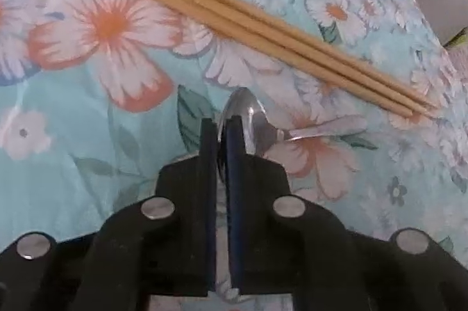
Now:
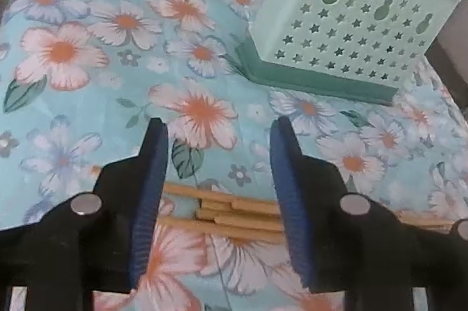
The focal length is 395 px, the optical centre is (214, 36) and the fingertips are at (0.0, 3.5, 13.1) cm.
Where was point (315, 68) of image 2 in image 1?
out of view
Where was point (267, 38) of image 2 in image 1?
out of view
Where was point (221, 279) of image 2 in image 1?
[199, 64]
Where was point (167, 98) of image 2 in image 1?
out of view
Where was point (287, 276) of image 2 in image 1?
[275, 82]
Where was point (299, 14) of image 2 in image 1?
out of view
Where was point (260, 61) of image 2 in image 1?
out of view
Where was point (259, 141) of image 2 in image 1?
out of view
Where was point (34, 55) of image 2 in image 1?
out of view
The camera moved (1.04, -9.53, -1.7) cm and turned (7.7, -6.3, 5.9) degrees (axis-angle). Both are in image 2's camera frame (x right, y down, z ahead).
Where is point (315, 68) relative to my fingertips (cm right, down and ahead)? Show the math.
Match in image 1: out of view, so can't triangulate
Depth ≈ 35.3 cm
Right of the camera ≈ 9.2 cm
Down from the camera ≈ 2.9 cm
Offset = (right, down, depth) − fingertips = (9.2, 2.9, 35.3) − (0.0, 3.5, 13.1) = (9.2, -0.6, 22.2) cm
Between the fingers? no
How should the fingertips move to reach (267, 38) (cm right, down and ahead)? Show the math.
Match in image 1: out of view, so can't triangulate
Depth ≈ 33.5 cm
Right of the camera = (x − centre x) × depth / focal length = (267 − 214) × 33.5 / 395 = 4.5 cm
Down from the camera = (y − centre y) × depth / focal length = (38 − 36) × 33.5 / 395 = 0.2 cm
Offset = (right, down, depth) − fingertips = (4.5, 0.2, 33.5) − (0.0, 3.5, 13.1) = (4.5, -3.3, 20.4) cm
Between the fingers? no
